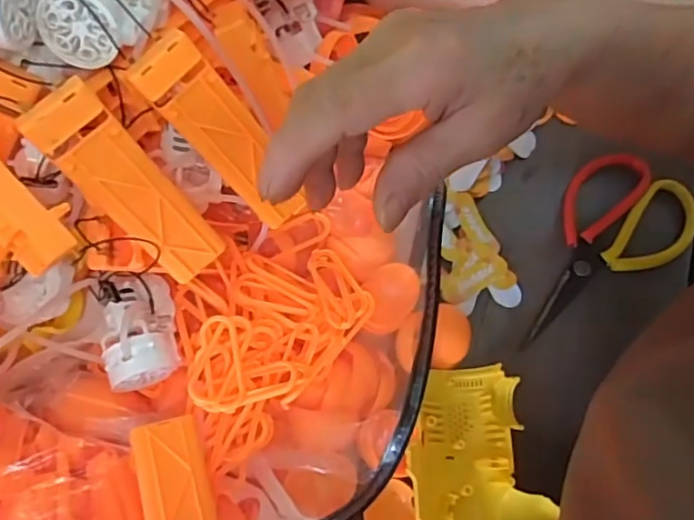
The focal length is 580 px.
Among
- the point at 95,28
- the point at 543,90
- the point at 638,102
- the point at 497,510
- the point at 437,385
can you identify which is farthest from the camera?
the point at 437,385

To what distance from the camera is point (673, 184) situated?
0.436 metres

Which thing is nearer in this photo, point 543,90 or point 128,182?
point 543,90

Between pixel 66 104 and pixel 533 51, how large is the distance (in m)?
0.187

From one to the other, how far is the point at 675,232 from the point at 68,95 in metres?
0.410

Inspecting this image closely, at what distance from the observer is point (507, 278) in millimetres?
411

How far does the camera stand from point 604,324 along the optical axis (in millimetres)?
404

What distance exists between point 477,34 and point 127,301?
231 millimetres

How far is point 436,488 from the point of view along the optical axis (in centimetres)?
34.7

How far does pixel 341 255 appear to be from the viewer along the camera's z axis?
378 millimetres

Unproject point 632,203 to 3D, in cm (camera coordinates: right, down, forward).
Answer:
(21.1, -4.2, 42.8)

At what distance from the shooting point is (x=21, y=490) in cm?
27.2

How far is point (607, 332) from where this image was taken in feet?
1.320

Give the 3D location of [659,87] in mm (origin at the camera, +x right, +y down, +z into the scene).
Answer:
(156, -86, 288)

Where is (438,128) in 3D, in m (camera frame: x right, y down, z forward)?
(0.034, -0.049, 0.217)

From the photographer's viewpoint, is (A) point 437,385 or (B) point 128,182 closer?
(B) point 128,182

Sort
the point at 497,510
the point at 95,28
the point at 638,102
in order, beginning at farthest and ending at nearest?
the point at 497,510, the point at 638,102, the point at 95,28

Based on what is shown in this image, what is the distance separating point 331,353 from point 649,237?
10.16 inches

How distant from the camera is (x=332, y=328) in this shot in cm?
34.6

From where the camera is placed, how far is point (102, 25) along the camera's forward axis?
0.252 m

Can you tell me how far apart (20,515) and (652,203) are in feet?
1.472

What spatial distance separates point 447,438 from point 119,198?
24.3cm

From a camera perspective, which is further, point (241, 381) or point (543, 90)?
point (241, 381)
